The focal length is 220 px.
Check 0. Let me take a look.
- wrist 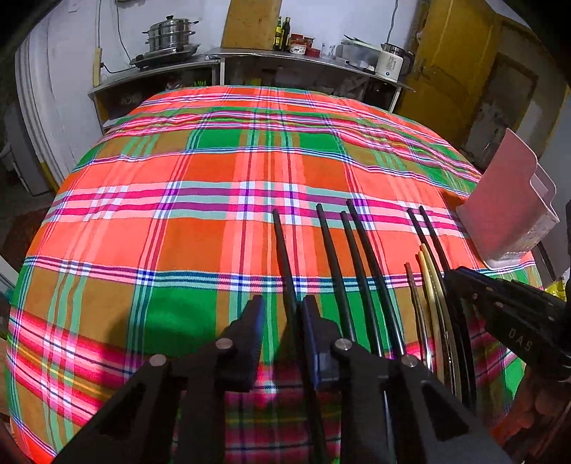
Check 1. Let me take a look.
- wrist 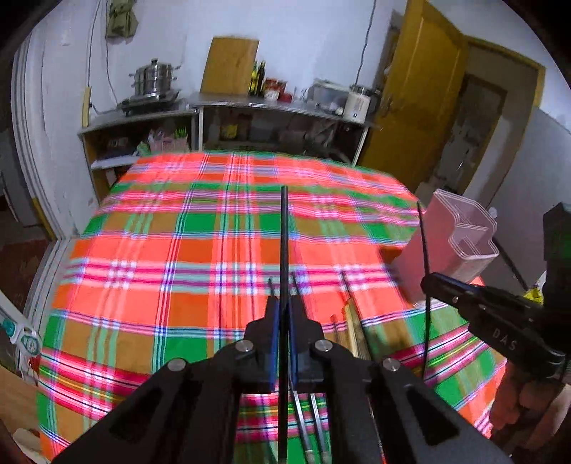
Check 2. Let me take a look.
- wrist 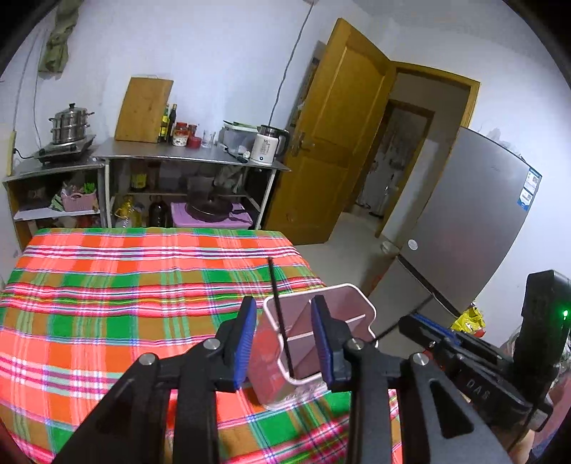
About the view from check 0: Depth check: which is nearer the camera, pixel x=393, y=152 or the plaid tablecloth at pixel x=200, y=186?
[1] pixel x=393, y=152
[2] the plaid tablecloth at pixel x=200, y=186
[2]
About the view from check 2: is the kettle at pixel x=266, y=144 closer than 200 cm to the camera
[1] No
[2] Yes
[2]
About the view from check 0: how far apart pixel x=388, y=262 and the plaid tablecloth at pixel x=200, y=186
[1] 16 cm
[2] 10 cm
[1]
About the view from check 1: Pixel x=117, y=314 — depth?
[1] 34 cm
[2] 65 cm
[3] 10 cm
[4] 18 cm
[4]
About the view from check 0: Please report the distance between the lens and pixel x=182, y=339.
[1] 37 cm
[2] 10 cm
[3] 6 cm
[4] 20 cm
[2]
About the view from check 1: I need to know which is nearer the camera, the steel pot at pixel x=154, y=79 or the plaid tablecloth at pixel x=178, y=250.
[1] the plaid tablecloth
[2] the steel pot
[1]
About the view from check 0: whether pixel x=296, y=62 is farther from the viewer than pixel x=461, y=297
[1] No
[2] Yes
[2]
